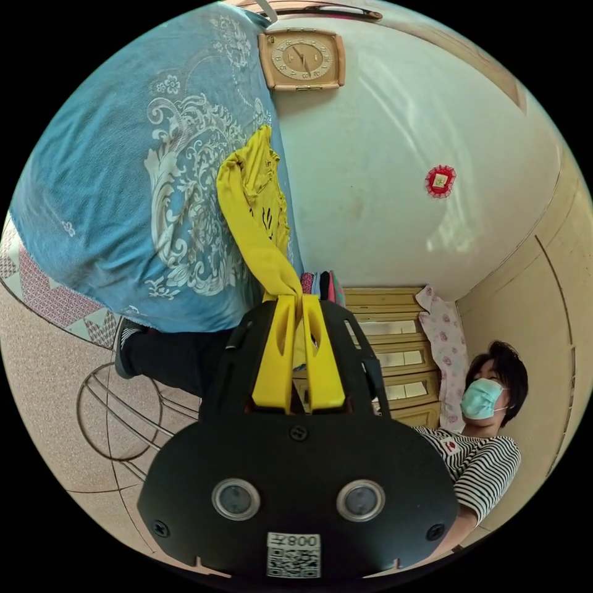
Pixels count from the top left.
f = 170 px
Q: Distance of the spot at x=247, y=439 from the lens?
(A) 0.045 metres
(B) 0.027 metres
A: A
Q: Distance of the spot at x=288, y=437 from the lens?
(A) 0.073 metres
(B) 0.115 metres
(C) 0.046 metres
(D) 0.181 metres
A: C
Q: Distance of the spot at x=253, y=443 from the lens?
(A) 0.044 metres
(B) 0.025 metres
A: A
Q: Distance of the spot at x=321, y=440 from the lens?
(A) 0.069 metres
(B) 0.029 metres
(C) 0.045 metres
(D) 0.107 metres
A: C
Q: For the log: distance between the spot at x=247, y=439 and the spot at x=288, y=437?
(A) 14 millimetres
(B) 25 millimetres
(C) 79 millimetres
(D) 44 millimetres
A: A
